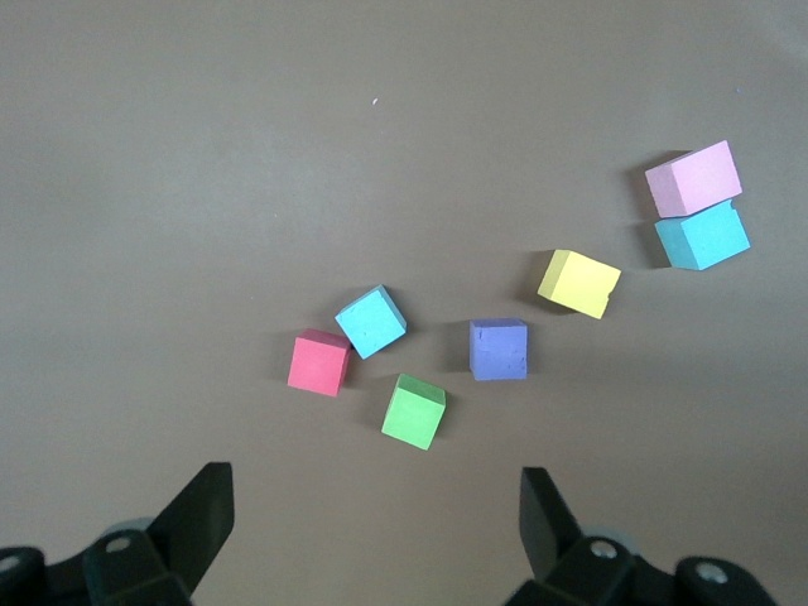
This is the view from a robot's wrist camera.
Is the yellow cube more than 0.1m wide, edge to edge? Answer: nope
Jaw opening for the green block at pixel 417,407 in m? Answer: 0.061m
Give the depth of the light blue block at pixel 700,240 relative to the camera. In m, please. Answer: 0.532m
